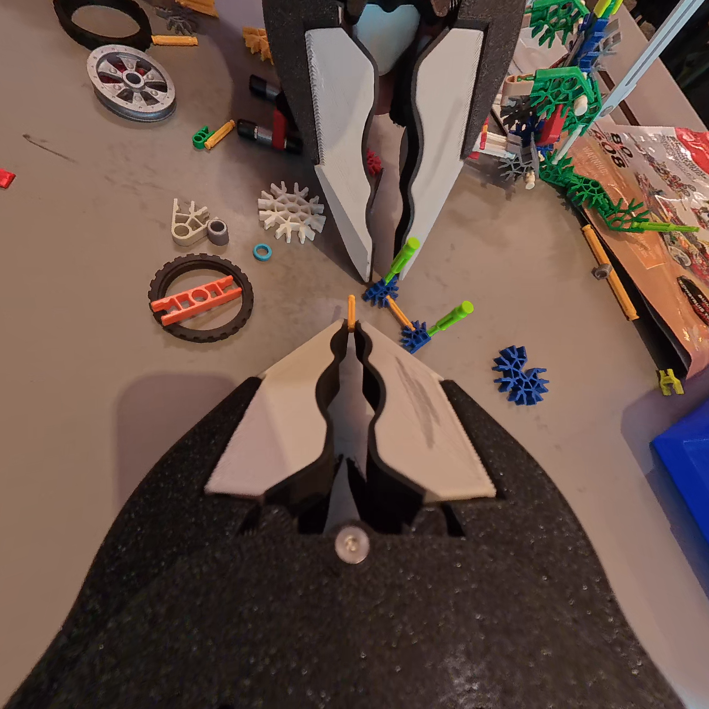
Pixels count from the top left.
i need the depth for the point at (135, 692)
3.7cm
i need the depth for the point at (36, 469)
11.1cm
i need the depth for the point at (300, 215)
17.0cm
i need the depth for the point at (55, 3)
15.9cm
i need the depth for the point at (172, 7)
19.1cm
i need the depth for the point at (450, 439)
7.6cm
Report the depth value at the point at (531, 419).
18.4cm
